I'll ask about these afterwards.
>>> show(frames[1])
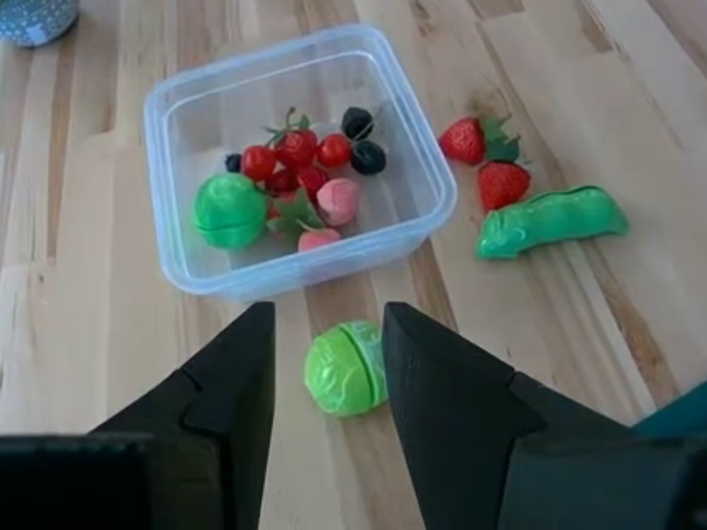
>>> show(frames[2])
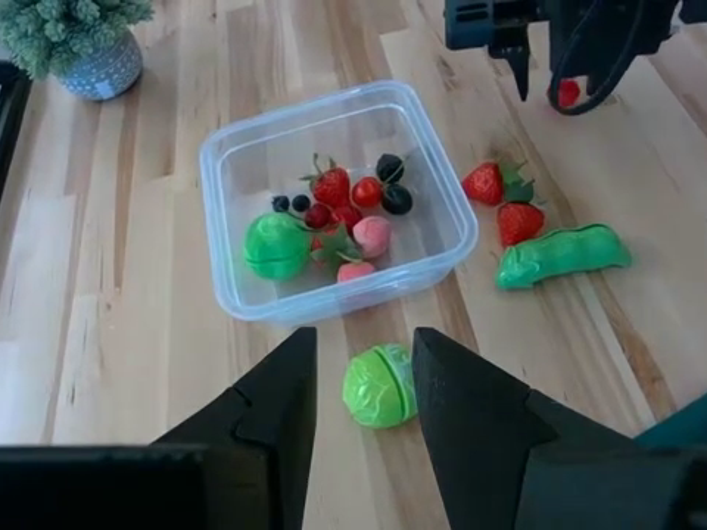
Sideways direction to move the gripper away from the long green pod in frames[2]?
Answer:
left
